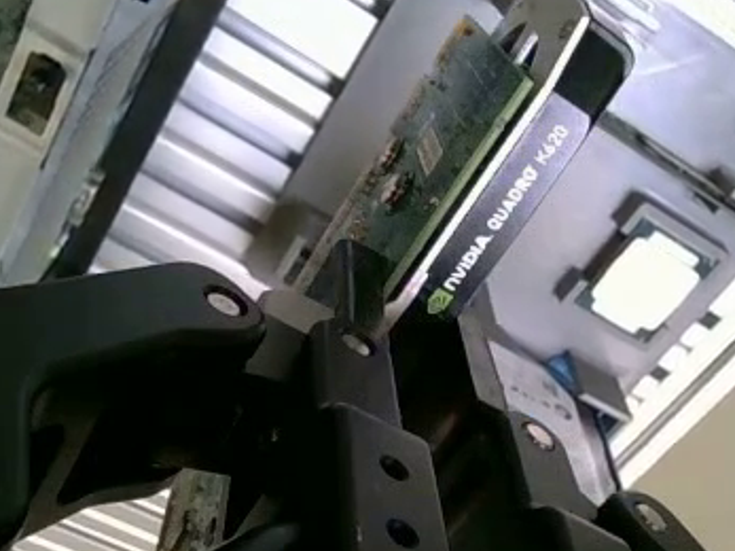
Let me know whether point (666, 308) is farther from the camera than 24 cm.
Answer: Yes.
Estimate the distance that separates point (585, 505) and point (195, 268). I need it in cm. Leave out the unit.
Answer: 6.0
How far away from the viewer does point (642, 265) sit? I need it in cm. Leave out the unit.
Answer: 40.0
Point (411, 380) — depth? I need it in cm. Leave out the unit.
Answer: 13.7
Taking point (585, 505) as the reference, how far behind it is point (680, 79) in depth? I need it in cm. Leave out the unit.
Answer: 26.5
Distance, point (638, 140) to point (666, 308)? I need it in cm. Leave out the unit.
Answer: 8.5
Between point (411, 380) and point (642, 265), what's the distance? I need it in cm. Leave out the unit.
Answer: 29.1
